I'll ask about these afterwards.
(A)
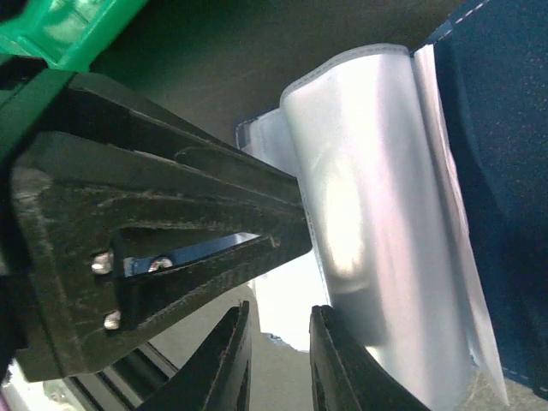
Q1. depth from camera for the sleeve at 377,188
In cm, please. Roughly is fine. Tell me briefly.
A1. It's about 9 cm away.

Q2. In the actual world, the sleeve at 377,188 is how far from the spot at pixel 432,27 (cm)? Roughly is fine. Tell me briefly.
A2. Approximately 6 cm.

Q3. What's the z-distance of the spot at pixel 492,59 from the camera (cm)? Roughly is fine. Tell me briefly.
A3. It's 10 cm away.

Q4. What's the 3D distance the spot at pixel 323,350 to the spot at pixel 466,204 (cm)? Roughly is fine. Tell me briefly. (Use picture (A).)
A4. Close to 7 cm.

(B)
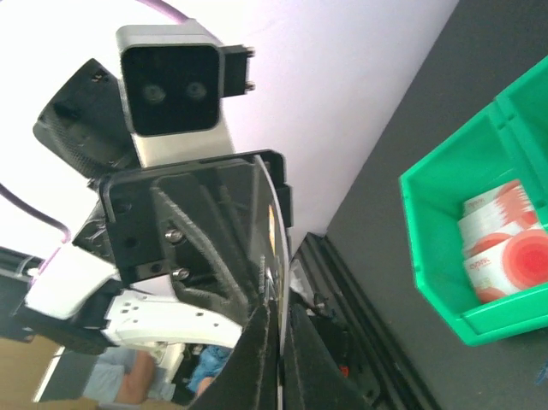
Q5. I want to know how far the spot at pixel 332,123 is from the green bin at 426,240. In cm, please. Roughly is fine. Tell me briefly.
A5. It comes to 41 cm.

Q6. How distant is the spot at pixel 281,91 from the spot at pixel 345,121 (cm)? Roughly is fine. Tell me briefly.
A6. That's roughly 15 cm.

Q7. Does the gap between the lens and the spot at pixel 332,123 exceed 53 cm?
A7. yes

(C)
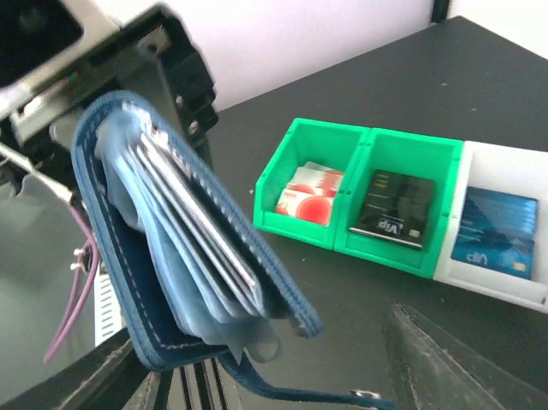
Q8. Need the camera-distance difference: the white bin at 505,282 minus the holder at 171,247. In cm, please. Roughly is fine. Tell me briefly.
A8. Looks like 27 cm.

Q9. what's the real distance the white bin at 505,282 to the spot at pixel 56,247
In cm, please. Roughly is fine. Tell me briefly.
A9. Estimated: 67 cm.

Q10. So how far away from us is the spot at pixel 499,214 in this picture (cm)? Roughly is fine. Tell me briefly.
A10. The camera is 43 cm from the spot at pixel 499,214.

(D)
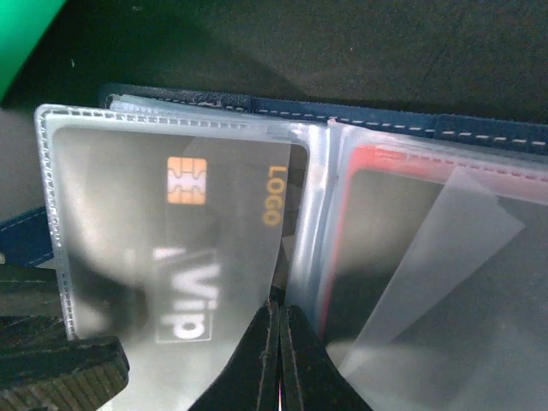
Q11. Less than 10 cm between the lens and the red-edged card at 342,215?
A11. yes

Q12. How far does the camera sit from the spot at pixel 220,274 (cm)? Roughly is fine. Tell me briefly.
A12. The camera is 10 cm from the spot at pixel 220,274.

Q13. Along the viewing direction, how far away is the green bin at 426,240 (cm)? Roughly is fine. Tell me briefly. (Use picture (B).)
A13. Roughly 33 cm from the viewpoint.

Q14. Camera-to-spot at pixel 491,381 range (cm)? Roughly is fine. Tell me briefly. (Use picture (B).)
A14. Somewhere near 29 cm.

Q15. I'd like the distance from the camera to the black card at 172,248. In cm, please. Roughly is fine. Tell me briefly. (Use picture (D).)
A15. I'd estimate 9 cm.

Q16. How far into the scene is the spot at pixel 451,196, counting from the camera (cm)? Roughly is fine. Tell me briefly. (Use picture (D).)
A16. Looks like 7 cm.

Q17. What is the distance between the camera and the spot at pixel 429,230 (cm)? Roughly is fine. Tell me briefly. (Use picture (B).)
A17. 34 cm.

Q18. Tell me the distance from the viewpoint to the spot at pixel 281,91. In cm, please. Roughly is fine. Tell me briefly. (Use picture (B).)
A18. Somewhere near 65 cm.

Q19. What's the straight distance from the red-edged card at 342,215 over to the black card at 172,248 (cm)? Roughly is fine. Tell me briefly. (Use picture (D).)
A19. Approximately 5 cm.

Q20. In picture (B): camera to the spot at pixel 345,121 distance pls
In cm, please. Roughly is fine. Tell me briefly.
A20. Its depth is about 68 cm.

